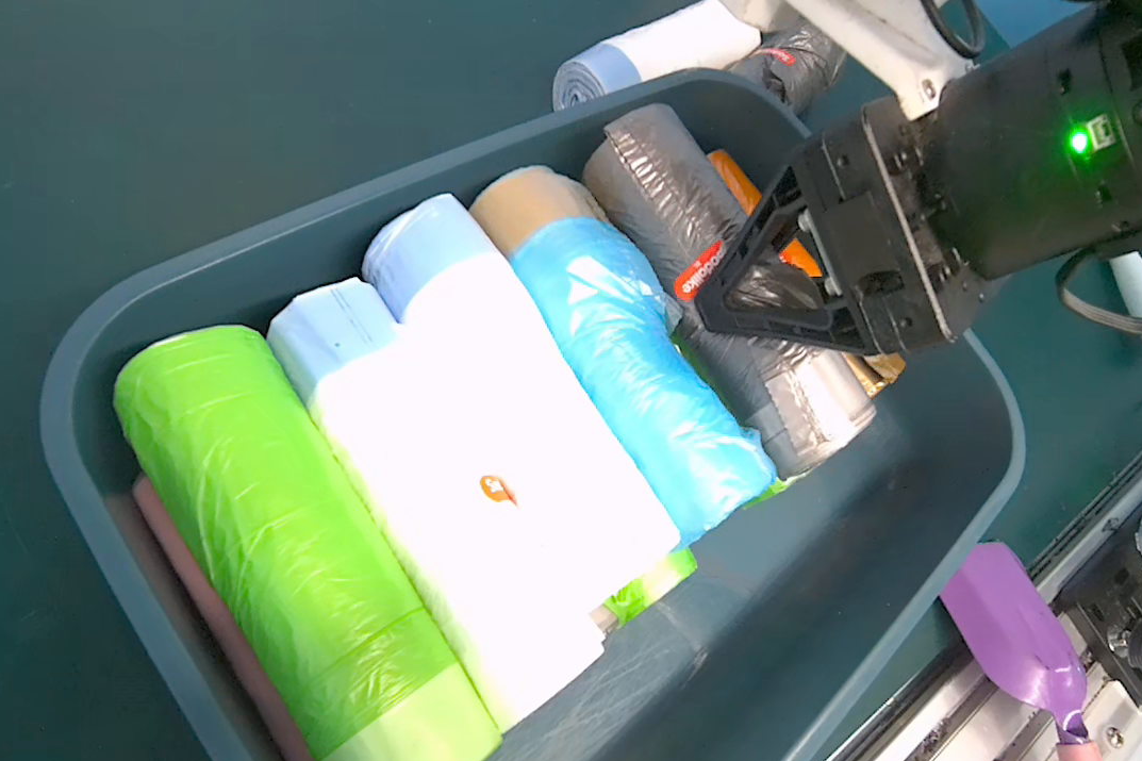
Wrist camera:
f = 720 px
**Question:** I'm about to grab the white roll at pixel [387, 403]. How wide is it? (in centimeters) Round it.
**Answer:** 5

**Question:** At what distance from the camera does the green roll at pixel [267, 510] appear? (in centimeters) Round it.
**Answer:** 20

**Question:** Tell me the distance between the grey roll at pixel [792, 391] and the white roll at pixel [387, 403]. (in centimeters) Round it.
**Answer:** 14

